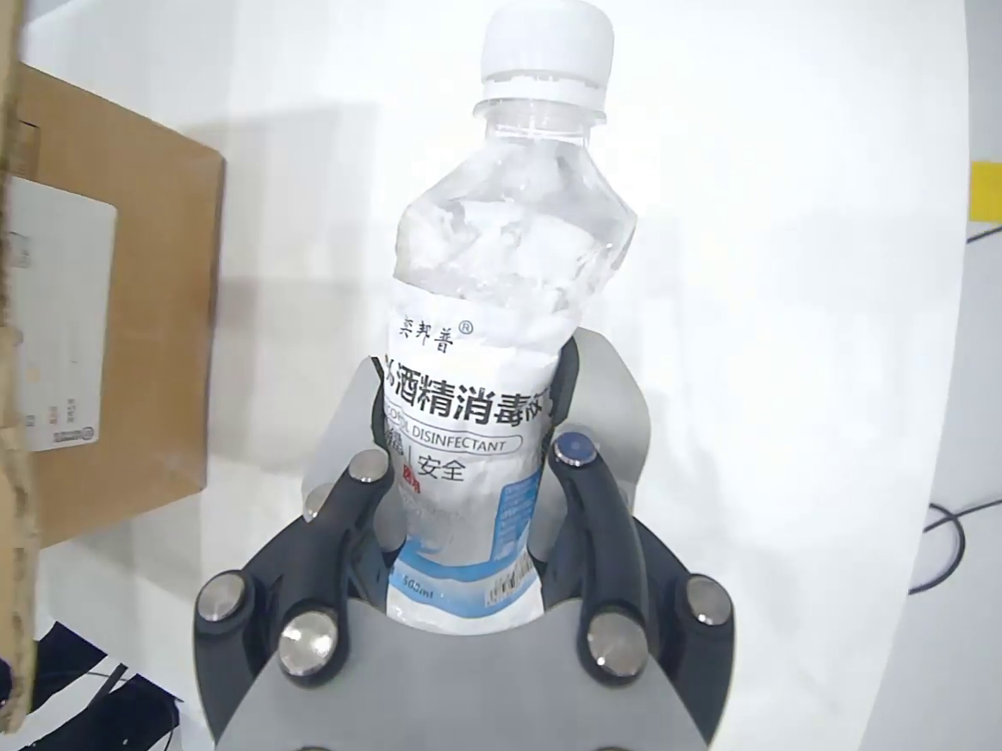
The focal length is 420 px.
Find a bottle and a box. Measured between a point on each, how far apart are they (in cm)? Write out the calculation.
Bottle: pixel (504, 254), depth ≈ 7.9 cm
Box: pixel (125, 443), depth ≈ 24.7 cm
Offset across the image ≈ 23.0 cm
Depth offset = 24.7 - 7.9 = 16.8 cm
Total distance = √(offset across the image² + depth offset²) = √(23.0² + 16.8²) = 28.5 cm
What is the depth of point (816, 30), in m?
0.165
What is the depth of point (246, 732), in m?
0.054
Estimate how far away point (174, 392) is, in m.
0.274
